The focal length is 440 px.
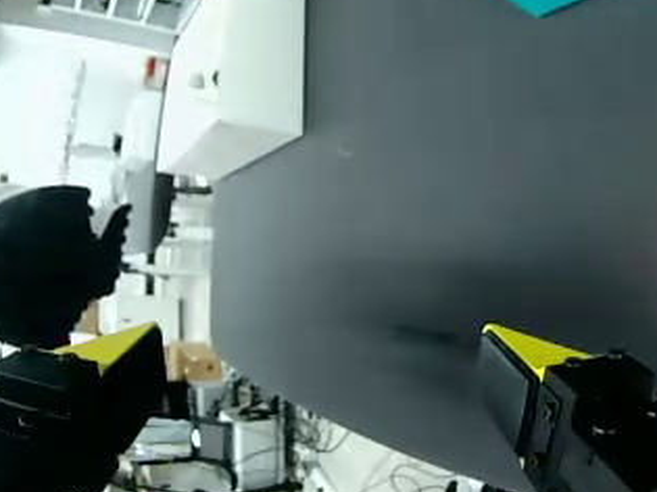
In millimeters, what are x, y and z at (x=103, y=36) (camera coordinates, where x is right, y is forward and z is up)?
(-2605, 4155, 2306)

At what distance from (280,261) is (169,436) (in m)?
1.944

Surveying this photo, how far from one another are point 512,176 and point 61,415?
1.188 ft

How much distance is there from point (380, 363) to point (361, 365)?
3.5cm

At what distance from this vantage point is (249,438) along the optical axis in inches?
77.14

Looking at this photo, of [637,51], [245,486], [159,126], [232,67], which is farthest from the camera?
[245,486]

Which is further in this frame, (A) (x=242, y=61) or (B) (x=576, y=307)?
(A) (x=242, y=61)

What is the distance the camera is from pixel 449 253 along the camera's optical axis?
409mm

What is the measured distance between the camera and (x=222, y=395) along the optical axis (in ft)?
7.788

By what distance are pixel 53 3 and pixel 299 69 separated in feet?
16.640

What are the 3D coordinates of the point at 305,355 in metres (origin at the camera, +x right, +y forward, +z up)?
(-0.032, 0.619, -0.157)

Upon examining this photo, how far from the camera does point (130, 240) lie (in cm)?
207.1

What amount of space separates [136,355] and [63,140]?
4.547 metres

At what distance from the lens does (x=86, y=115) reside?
4.138 meters

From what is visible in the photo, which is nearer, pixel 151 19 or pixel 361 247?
pixel 361 247

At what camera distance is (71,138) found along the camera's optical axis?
3700 millimetres

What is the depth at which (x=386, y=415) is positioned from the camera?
0.470 meters

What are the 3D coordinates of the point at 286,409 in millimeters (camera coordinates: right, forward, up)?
(-200, 2075, -815)

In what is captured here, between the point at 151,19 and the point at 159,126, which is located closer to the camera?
the point at 159,126

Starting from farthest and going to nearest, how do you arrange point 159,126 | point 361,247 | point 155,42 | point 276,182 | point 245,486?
point 155,42, point 245,486, point 159,126, point 276,182, point 361,247

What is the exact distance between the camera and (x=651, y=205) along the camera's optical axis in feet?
0.809

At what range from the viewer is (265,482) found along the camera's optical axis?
78.40 inches

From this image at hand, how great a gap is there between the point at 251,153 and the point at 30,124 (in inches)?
177.25
